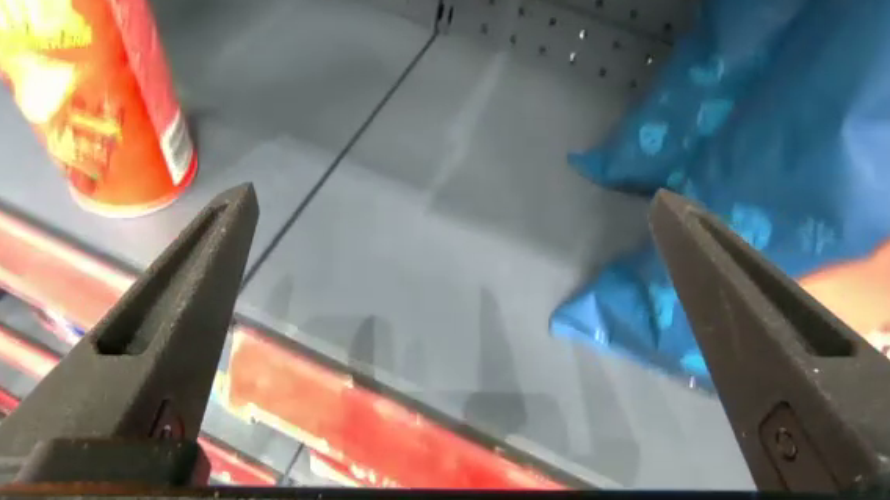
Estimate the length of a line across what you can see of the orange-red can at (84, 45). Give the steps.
Physical size ≈ 7.2 cm
Edges: (11, 92), (150, 4)
Size in the image = √((150 - 11)² + (92 - 4)²) = 165 px
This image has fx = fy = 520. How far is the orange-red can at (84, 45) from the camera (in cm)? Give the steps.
Depth = focal length × physical size / size in the image = 520 × 7.2 / 165 = 22.7 cm
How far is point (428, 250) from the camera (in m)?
0.30
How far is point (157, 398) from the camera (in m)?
0.07
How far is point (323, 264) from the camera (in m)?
0.28
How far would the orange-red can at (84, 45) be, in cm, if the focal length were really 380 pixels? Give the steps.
Depth = focal length × physical size / size in the image = 380 × 7.2 / 165 = 16.6 cm
